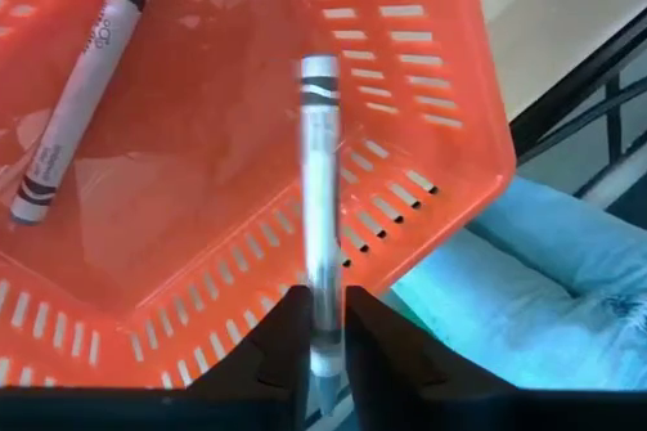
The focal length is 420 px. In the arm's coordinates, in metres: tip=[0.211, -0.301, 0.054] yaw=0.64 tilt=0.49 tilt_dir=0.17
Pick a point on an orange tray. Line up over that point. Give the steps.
Orange tray: pixel (107, 297)
Spot straight below the gripper: (248, 205)
Offset right in the picture ≈ -0.056 m
Offset up in the picture ≈ -0.025 m
Picture right, in the arm's axes = (cos(yaw), sin(yaw)) = (cos(0.64), sin(0.64)) = (0.802, 0.597)
Picture up, in the arm's axes = (-sin(yaw), cos(yaw)) = (-0.597, 0.802)
Move = offset right * picture right + offset up * picture up = -0.056 * (0.802, 0.597) + (-0.025) * (-0.597, 0.802) = (-0.030, -0.053) m
Goal = tip + move = (0.211, -0.301) + (-0.030, -0.053) = (0.181, -0.354) m
Distance to move = sqrt((-0.030)^2 + (-0.053)^2) = 0.061 m
Lined up before the move (within 0.02 m)? 0.061 >= 0.02, so no
